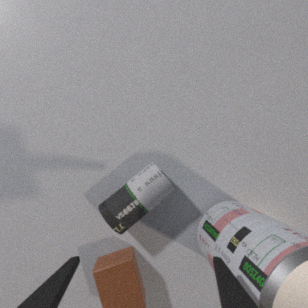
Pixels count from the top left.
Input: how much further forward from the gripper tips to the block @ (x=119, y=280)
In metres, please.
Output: 0.045 m
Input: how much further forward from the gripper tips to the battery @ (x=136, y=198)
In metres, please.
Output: 0.068 m
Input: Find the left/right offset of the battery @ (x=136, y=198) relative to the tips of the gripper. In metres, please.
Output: left 0.017 m
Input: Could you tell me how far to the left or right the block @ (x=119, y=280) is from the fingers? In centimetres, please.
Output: left 3.1 cm
